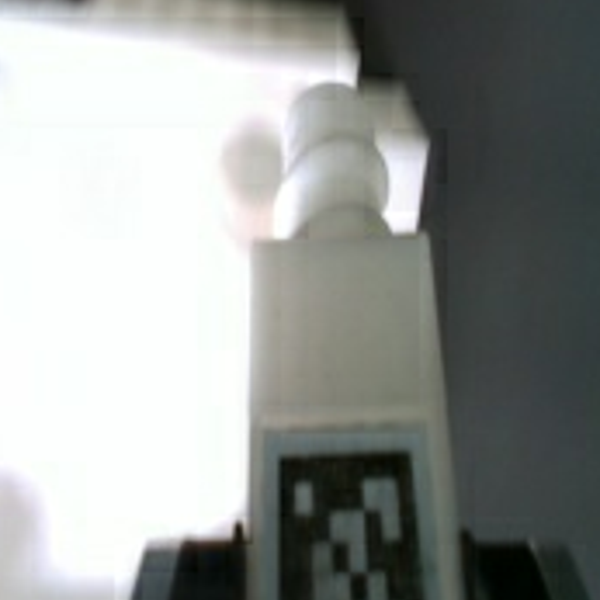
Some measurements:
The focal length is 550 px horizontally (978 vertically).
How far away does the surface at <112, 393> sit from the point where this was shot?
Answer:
8.0 inches
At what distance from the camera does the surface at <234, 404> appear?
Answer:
8.3 inches
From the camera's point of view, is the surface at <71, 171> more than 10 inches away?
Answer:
no
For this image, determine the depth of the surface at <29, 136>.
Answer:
6.8 inches
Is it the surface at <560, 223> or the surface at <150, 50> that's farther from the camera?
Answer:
the surface at <560, 223>
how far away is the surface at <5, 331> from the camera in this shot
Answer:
7.6 inches
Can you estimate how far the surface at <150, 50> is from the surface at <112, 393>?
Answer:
3.3 inches
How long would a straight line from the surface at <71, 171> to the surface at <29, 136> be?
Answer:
0.5 inches
